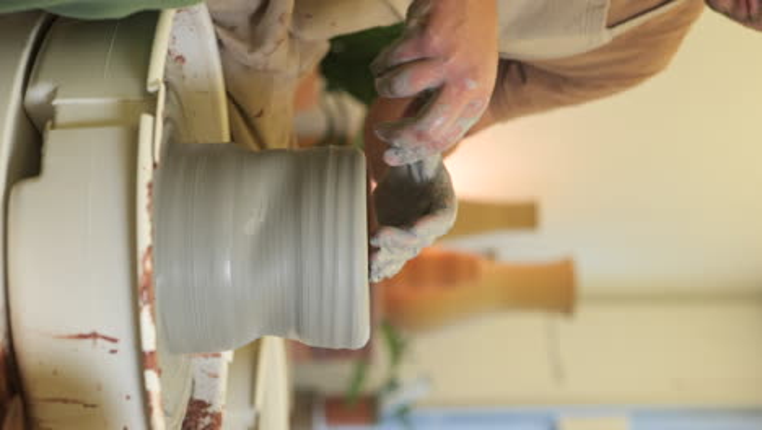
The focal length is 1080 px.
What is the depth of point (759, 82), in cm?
114.1
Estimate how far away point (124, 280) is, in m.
0.770
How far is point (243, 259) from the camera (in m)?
0.854
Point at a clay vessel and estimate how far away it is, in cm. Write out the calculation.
Location: (261, 246)
Endpoints: (155, 236), (367, 258)
Size in the image = sqrt((367 - 155)**2 + (258 - 236)**2) = 213 px
True size ~ 17.0 cm
Depth = focal length * true size / size in the image = 1080 * 17.0 / 213 = 86.2 cm
